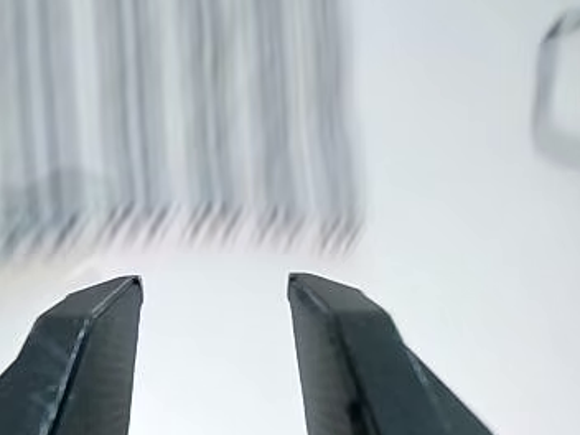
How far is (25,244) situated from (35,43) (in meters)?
0.070

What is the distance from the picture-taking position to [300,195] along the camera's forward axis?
9.65 inches

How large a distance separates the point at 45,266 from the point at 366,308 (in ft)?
0.414

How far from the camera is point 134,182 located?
18.8 centimetres

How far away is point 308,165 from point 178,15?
0.295 ft

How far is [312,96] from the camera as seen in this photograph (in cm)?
25.8

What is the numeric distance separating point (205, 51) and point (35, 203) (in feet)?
0.328

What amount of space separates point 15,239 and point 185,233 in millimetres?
65

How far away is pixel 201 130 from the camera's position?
21.2cm

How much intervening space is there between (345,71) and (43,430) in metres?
0.250

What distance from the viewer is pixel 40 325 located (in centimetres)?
6.8

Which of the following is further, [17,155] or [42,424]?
[17,155]

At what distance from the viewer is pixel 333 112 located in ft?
0.874

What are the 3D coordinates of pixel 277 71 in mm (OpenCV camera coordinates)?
(-7, -69, 245)

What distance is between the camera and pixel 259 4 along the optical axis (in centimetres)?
24.1

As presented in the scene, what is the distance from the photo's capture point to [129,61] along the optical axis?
0.193 meters

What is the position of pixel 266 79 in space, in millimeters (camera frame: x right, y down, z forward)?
(-12, -64, 239)

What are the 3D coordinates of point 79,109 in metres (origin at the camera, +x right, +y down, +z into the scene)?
(-0.076, -0.039, 0.177)

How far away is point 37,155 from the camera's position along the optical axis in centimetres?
16.4
